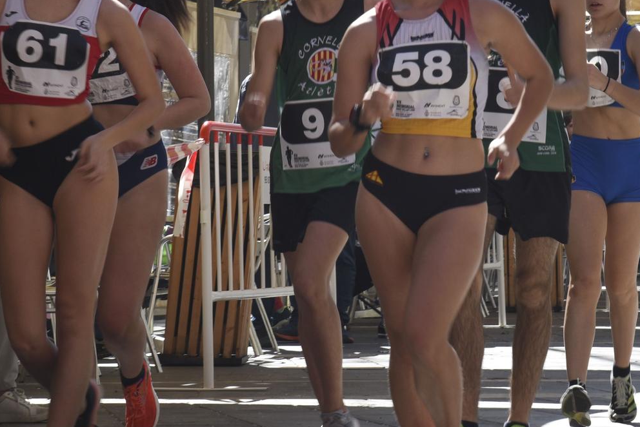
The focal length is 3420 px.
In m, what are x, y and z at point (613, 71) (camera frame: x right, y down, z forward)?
(1.36, -0.66, 15.81)

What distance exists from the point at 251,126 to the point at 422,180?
307cm

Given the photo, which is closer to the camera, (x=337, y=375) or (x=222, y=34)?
(x=337, y=375)

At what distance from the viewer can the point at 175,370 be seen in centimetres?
2106

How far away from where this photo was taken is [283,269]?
65.8 ft

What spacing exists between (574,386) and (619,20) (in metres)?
1.90

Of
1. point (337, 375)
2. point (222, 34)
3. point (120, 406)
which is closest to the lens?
point (337, 375)

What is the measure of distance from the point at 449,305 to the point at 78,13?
199 centimetres

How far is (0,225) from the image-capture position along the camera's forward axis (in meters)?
11.3

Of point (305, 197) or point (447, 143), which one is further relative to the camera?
point (305, 197)

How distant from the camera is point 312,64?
13.5 m

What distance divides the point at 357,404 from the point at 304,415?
0.81m

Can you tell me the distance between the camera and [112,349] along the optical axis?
13065 mm

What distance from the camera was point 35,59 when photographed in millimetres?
11345

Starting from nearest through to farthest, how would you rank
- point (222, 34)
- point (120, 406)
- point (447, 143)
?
point (447, 143) → point (120, 406) → point (222, 34)

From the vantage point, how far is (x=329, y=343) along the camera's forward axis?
13236 millimetres

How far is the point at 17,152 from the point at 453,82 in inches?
65.1

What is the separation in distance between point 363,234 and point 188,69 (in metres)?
1.89

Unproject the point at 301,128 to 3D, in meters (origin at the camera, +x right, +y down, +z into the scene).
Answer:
(-0.07, -0.33, 13.44)

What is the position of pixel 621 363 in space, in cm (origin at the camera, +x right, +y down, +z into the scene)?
(140, 70, 1592)

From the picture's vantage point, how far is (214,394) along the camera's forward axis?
18240mm

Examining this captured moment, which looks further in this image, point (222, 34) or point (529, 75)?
point (222, 34)

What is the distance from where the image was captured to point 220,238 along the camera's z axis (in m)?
18.9
